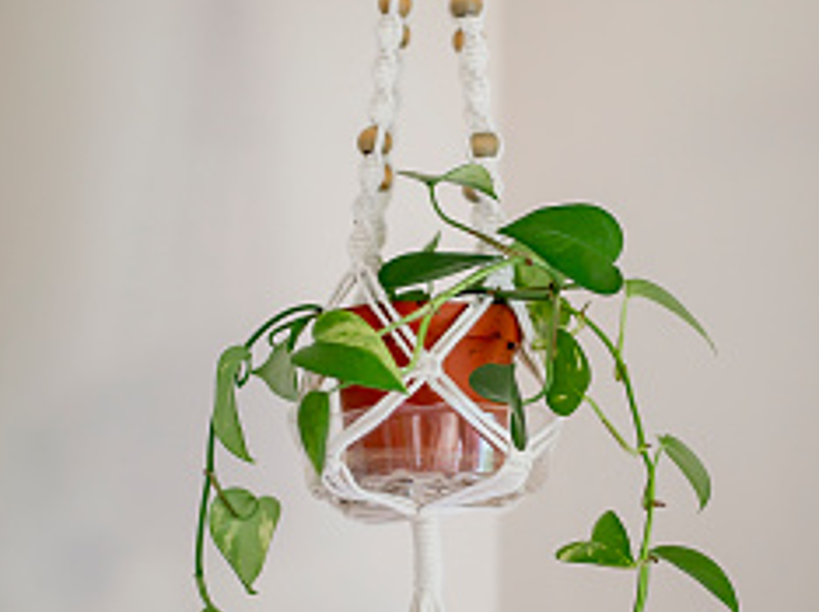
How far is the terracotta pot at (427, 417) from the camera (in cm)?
102.9
